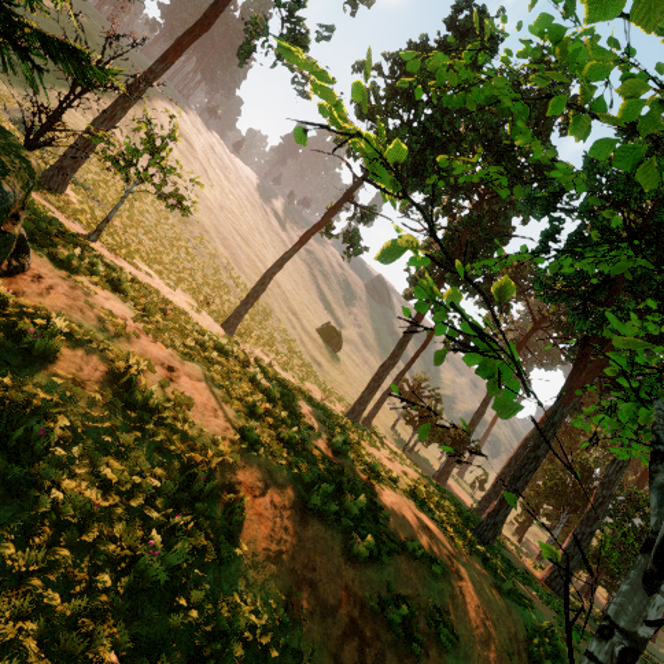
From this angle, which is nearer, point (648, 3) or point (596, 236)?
point (648, 3)

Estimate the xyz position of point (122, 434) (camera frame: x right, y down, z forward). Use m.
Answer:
(-3.19, 1.57, 6.78)

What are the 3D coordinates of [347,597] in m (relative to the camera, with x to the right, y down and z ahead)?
(0.31, 5.01, 8.22)

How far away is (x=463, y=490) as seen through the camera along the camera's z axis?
4896cm

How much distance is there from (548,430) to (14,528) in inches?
639

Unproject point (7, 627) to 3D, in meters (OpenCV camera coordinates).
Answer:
(-2.91, 2.66, 3.99)

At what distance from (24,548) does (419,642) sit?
24.4 feet

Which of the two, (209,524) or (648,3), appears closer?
(648,3)

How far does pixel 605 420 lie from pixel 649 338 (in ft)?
85.6

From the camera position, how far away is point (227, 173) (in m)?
79.9

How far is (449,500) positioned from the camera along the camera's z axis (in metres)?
17.6

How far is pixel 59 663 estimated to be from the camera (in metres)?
4.25

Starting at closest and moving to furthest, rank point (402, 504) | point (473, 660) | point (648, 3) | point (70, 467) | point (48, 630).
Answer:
point (648, 3), point (48, 630), point (70, 467), point (473, 660), point (402, 504)

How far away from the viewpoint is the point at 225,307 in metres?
29.9

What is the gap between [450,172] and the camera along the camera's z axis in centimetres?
2330

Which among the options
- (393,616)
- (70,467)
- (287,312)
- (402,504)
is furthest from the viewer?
(287,312)

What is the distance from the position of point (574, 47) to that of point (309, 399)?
14.5m

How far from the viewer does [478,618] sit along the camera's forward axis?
33.1ft

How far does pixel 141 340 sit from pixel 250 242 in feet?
152

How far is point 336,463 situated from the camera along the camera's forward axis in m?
11.9

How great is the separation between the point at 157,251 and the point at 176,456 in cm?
2251

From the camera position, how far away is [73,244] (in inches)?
496

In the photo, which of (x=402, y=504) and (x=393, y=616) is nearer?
(x=393, y=616)
